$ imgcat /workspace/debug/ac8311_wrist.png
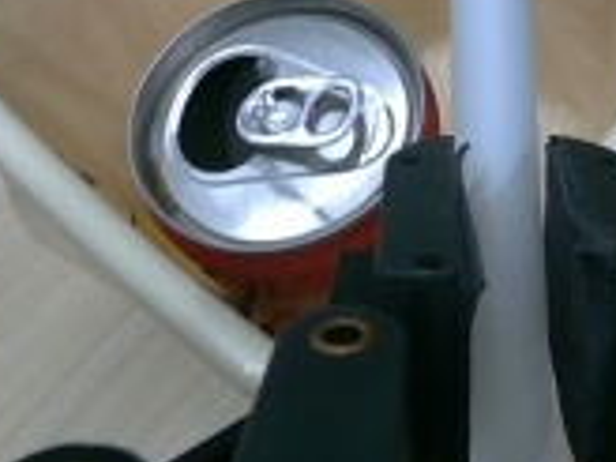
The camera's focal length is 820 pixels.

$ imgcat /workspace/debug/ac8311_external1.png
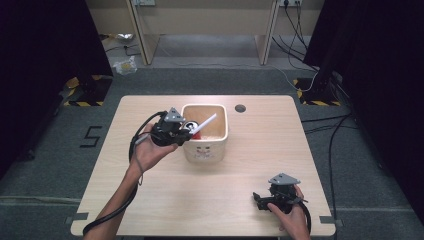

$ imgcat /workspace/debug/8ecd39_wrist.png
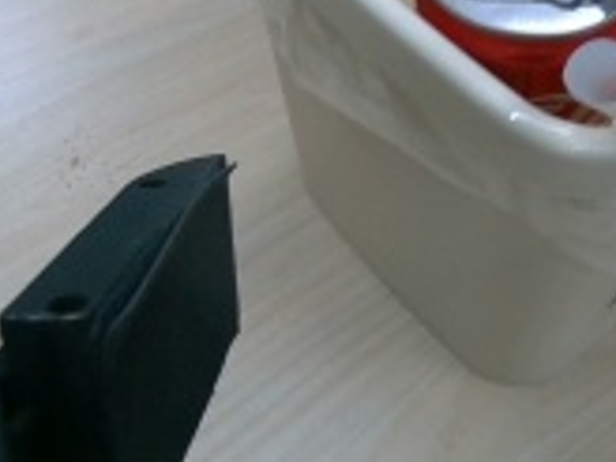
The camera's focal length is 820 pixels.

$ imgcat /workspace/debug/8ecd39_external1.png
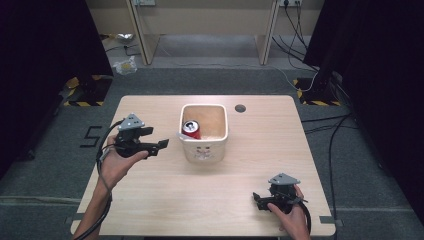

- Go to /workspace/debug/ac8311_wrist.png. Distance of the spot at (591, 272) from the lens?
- 7.9 cm
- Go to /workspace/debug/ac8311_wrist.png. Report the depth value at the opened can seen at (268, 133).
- 14.7 cm
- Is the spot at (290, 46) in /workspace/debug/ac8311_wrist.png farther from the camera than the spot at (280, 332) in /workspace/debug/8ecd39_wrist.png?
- nope
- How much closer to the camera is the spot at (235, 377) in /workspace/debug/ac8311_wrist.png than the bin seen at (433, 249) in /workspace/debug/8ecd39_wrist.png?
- 11.9 cm
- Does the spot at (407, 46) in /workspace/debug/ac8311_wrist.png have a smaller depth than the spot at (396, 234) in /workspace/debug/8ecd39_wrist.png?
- yep
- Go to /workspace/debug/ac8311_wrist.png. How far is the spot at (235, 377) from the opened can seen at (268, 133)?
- 4.2 cm
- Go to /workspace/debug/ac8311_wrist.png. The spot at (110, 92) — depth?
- 24.8 cm
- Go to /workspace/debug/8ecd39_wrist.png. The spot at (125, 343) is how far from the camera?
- 7.4 cm
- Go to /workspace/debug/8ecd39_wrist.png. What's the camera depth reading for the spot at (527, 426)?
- 28.3 cm
